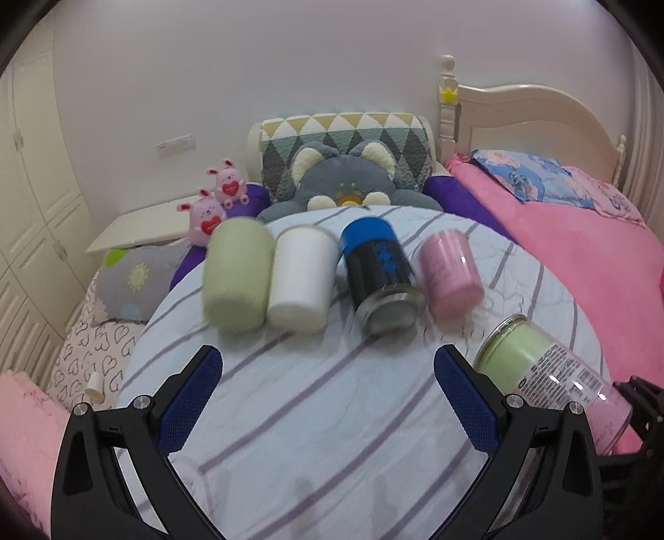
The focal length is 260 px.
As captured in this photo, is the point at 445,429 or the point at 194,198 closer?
the point at 445,429

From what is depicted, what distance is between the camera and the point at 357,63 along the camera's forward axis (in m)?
0.784

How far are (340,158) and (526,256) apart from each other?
66.5cm

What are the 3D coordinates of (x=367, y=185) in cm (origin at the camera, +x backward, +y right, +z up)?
(-79.0, 13.4, 28.4)

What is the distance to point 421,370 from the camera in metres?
0.194

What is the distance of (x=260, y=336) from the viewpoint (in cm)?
23.5

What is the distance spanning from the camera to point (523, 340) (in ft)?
0.442

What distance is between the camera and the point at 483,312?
0.751ft

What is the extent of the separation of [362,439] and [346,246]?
179 millimetres

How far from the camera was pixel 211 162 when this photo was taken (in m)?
1.079

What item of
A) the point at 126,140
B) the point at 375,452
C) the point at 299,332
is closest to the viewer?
the point at 375,452

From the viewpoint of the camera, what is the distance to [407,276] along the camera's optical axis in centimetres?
20.3

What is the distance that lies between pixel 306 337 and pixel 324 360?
0.098 ft

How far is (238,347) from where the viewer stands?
225mm

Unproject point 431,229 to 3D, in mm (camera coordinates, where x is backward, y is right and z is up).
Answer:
(-342, 151, 62)

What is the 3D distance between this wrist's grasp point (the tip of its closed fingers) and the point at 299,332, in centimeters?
10.3

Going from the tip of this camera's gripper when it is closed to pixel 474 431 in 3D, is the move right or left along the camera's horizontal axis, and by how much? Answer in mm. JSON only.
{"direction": "right", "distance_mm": 52}

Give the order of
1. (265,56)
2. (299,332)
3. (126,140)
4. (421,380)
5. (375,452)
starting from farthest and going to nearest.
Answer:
1. (126,140)
2. (265,56)
3. (299,332)
4. (421,380)
5. (375,452)

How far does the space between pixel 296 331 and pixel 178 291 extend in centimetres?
17.7

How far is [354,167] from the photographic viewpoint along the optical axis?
0.784 m

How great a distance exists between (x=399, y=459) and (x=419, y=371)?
77mm

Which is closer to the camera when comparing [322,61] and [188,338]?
[188,338]

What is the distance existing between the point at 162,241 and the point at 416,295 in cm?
107.5

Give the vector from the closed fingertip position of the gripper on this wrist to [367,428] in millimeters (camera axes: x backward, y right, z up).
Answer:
(-32, 31, -81)

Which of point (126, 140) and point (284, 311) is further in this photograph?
point (126, 140)

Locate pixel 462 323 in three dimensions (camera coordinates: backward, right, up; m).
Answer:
(-0.223, 0.134, -0.050)

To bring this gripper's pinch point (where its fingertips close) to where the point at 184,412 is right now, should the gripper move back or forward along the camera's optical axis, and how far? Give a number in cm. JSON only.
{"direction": "back", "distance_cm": 6.0}
